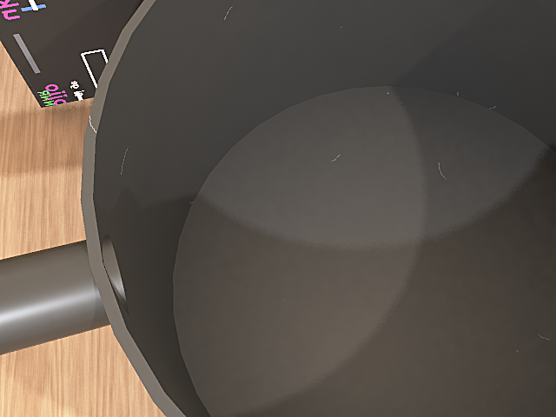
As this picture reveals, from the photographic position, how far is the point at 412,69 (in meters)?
0.290

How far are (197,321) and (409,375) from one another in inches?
3.36

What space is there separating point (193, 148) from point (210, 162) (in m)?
0.025

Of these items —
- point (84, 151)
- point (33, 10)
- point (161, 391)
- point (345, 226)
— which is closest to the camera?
point (161, 391)

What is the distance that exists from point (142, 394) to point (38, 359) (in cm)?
4.5

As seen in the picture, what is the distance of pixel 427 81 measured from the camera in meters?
0.296

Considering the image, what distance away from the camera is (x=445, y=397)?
0.244 metres

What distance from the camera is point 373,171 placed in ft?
0.930

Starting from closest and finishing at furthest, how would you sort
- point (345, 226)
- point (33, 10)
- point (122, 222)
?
1. point (122, 222)
2. point (33, 10)
3. point (345, 226)

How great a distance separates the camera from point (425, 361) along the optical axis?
25.0 cm

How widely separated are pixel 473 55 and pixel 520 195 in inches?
2.52

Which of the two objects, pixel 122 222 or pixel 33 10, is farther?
pixel 33 10

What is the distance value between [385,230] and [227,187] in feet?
0.232

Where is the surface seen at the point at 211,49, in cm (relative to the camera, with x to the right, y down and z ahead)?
(-2.3, -5.5, 22.5)

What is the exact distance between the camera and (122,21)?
26.3cm

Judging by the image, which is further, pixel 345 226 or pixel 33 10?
pixel 345 226

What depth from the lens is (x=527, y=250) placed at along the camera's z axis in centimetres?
26.8

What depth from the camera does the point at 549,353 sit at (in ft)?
0.823

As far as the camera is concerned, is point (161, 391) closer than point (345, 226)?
Yes

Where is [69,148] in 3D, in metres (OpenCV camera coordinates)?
(-0.096, -0.027, 0.294)

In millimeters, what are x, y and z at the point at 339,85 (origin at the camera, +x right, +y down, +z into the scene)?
(28, -57, 296)

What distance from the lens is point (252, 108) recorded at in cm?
27.7

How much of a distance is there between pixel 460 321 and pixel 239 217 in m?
0.100
